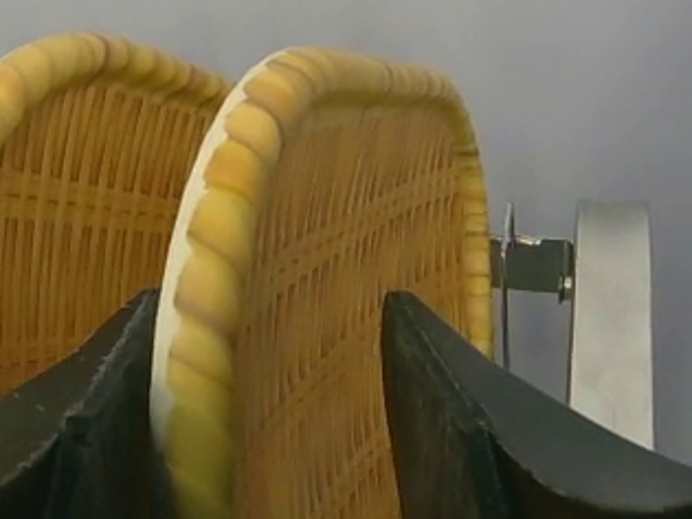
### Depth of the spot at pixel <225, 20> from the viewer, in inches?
16.1 inches.

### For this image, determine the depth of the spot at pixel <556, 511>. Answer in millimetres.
63 millimetres.

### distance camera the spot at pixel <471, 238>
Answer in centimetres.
27.6 centimetres.

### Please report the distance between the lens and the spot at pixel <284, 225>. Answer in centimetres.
15.4 centimetres.

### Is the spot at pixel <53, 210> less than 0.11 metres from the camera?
No.

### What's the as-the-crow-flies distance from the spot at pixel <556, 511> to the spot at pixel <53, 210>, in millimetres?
130 millimetres.

